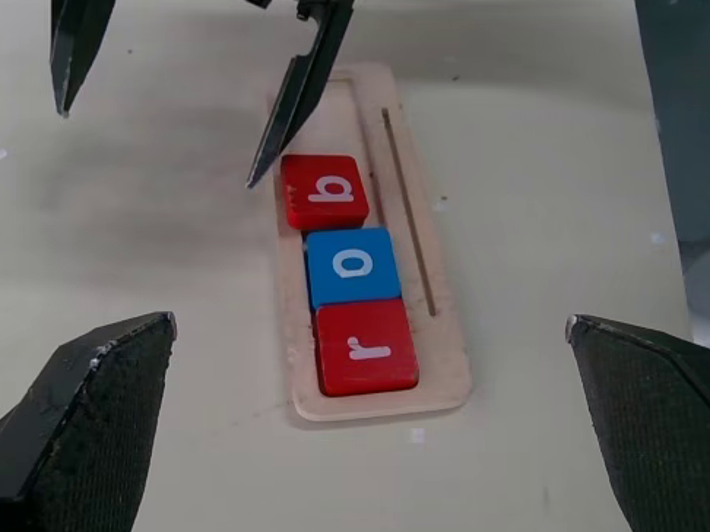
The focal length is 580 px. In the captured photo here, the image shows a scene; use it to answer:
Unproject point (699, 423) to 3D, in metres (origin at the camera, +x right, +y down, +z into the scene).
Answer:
(0.041, 0.019, 0.069)

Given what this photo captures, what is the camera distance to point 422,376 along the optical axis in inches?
7.19

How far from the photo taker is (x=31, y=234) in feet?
0.655

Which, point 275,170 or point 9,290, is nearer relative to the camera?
point 9,290

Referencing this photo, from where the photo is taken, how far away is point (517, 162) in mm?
240

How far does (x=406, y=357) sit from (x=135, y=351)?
0.369 ft

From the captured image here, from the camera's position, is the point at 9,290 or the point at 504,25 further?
the point at 504,25

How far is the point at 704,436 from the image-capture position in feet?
0.224

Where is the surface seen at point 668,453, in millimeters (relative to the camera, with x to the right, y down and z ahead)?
(41, 25, 75)

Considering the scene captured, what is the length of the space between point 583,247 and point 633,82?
103mm

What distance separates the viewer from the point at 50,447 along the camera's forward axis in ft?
0.192

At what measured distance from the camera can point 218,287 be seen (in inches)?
7.71

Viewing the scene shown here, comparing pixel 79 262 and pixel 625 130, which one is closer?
pixel 79 262

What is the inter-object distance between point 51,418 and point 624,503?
81 millimetres

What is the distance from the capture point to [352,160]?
0.225 m

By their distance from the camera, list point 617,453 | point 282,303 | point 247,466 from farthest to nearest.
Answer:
point 282,303 > point 247,466 > point 617,453

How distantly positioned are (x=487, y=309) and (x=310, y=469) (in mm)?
82

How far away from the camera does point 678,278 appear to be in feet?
0.705

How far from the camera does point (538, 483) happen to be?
170 mm

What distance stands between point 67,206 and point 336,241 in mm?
101

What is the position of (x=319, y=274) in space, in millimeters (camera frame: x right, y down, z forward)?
(-12, 3, 198)

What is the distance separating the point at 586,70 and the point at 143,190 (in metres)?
0.207

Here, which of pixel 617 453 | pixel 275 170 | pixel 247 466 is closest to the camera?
pixel 617 453
